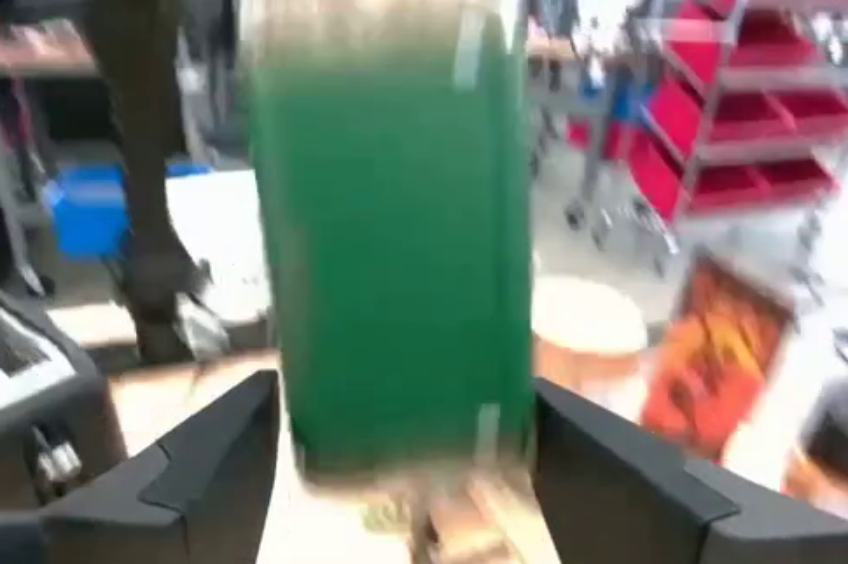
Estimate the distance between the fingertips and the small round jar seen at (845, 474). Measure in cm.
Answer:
approximately 21.2 cm
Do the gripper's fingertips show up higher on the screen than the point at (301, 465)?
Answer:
yes
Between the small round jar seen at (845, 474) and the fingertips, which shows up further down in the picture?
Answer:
the small round jar seen at (845, 474)
